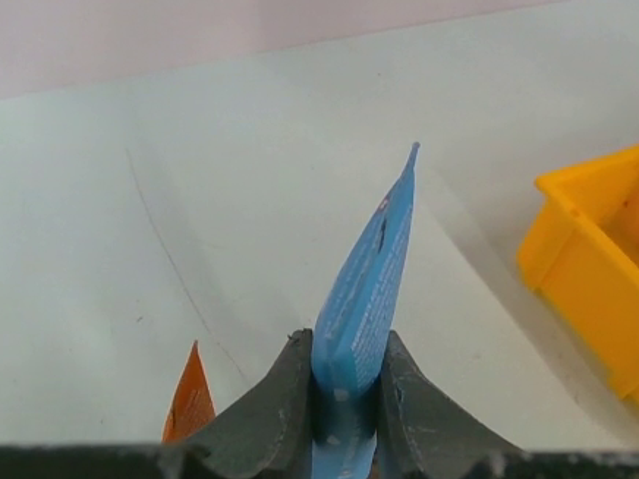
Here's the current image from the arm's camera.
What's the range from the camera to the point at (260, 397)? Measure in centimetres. 10 centimetres
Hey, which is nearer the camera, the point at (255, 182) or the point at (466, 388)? The point at (466, 388)
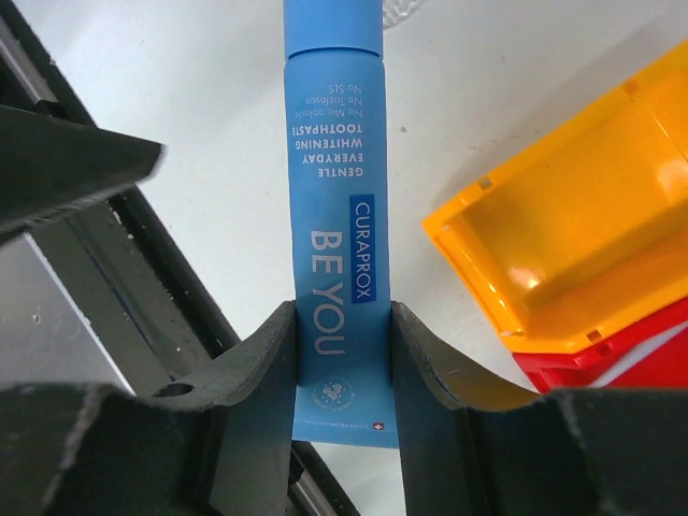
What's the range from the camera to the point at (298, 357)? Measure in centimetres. 13 centimetres
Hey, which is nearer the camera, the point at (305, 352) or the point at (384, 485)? The point at (305, 352)
